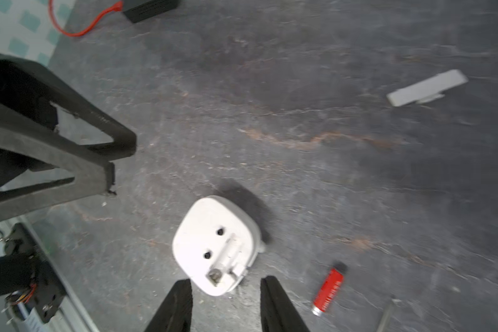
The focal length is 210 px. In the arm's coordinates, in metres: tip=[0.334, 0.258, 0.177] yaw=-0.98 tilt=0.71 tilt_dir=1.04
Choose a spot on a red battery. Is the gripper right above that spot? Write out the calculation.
Red battery: at (333, 281)
Where the gripper would land: (276, 245)
Offset right in the picture ~ 0.058 m
Offset up in the picture ~ -0.029 m
Picture right, in the arm's axes = (cos(yaw), sin(yaw)) = (cos(-0.98), sin(-0.98)) = (0.557, -0.830)
Picture up, in the arm's axes = (-sin(yaw), cos(yaw)) = (0.830, 0.557)
Move = offset right * picture right + offset up * picture up = 0.058 * (0.557, -0.830) + (-0.029) * (0.830, 0.557) = (0.008, -0.064) m
Goal = tip + move = (0.334, 0.258) + (0.008, -0.064) = (0.342, 0.194) m
Length of the move = sqrt(0.008**2 + (-0.064)**2) = 0.064 m
Lined up (within 0.02 m)? 0.064 >= 0.02, so no
